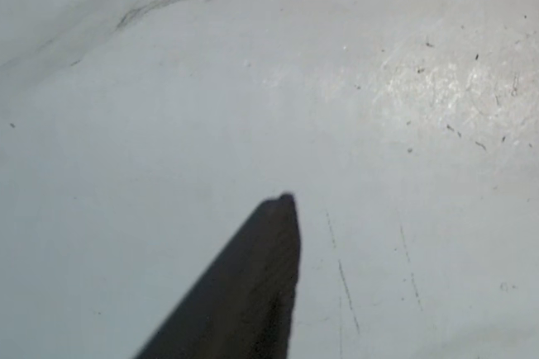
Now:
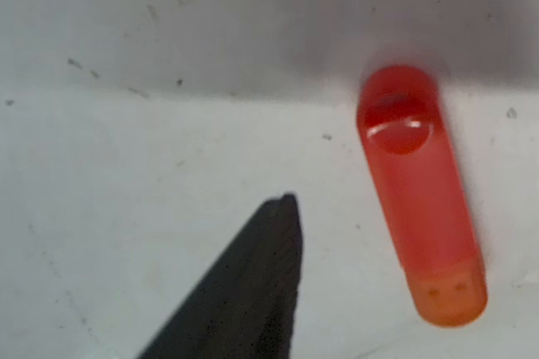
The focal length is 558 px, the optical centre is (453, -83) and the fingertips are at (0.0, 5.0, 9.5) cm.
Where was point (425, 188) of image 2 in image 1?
out of view
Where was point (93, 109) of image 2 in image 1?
[454, 155]
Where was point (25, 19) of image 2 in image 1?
[430, 103]
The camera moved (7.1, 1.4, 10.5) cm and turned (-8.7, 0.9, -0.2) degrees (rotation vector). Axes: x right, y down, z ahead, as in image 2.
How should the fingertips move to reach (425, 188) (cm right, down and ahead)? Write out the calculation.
Match in image 1: out of view, so can't triangulate
Estimated depth ≈ 11.4 cm
Right of the camera ≈ -0.6 cm
Down from the camera ≈ 5.2 cm
Offset = (right, down, depth) - fingertips = (-0.6, 5.2, 11.4) - (0.0, 5.0, 9.5) = (-0.6, 0.2, 1.9) cm
Between the fingers? no
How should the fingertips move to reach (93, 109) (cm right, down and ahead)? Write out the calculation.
Match in image 1: (454, 155)
Lens distortion: small
Without the rotation = (454, 155) rotated by (8.7, -0.9, 0.2) degrees = (445, 60)
Shift in x = 445 - 93 = 352 px
Pixels from centre = 445 - 453 = -8 px
Depth = (focal length · move right - pixels from centre · move ahead) / shift = (558 · 7.1 - (-8) · 10.5) / 352 = (3961.8 - (-84)) / 352 = 4045.8 / 352 = 11.5 cm
Right of the camera ≈ -7.4 cm
Down from the camera ≈ 3.7 cm
Offset = (right, down, depth) - fingertips = (-7.4, 3.7, 11.5) - (0.0, 5.0, 9.5) = (-7.4, -1.3, 2.0) cm
Between the fingers? no
